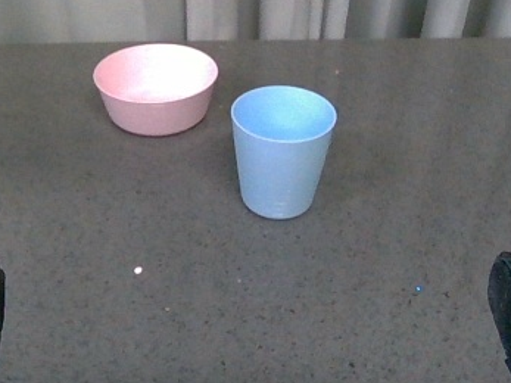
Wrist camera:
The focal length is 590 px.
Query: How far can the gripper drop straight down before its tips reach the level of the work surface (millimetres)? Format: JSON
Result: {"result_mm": 229}
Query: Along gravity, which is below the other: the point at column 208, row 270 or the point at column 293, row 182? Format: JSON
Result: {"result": "point at column 208, row 270"}
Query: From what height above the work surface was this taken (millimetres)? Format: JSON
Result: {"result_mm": 303}
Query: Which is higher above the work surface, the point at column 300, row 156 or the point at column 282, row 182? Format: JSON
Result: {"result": "point at column 300, row 156"}
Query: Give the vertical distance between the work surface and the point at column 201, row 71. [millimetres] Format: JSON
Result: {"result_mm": 33}
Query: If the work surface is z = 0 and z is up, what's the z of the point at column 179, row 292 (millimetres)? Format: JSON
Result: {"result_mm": 0}
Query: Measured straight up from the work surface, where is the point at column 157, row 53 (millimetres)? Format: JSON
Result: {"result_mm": 37}
